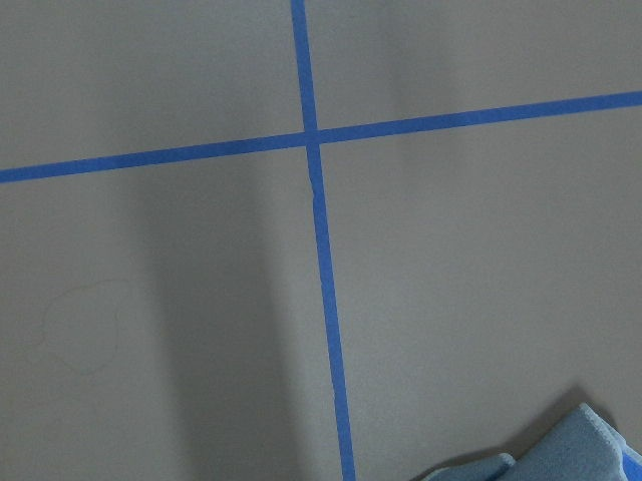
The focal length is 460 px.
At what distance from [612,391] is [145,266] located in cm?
36.6

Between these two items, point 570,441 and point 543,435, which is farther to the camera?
point 543,435

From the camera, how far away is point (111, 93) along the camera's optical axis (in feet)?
1.14

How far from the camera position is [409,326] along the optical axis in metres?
0.35

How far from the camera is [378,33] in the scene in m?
0.33

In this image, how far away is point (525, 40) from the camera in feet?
1.08

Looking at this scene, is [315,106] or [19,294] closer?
[315,106]

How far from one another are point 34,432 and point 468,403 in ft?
1.14

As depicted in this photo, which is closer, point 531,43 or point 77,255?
point 531,43

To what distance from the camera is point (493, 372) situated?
350 mm

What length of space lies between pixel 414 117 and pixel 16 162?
11.99 inches

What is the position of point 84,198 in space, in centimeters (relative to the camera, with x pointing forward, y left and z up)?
(35.6, 18.2, 3.1)

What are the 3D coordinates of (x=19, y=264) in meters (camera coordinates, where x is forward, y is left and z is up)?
(0.363, 0.237, -0.020)

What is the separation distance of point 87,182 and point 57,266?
7.0 centimetres

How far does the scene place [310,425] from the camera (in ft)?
1.18

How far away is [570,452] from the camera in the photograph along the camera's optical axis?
0.32m

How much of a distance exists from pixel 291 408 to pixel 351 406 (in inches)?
1.84

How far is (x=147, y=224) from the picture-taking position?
1.165ft

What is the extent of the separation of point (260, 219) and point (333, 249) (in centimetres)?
5.9

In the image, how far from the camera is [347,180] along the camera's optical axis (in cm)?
34.4

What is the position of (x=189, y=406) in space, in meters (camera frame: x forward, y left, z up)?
(0.365, 0.105, -0.132)
